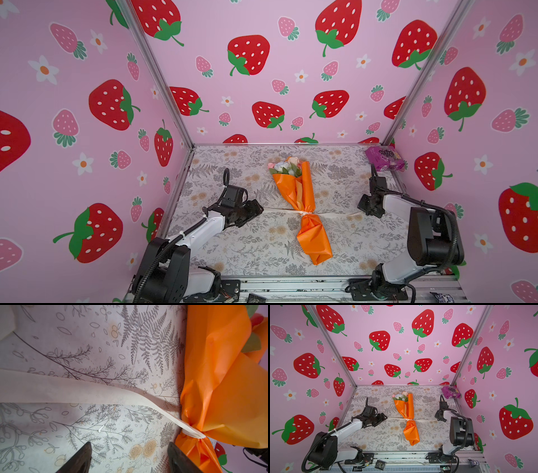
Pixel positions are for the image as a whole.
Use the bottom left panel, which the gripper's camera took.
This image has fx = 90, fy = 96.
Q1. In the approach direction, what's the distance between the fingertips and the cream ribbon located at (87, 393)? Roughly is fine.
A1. Approx. 0.04 metres.

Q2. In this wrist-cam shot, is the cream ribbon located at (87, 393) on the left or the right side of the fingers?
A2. Left.

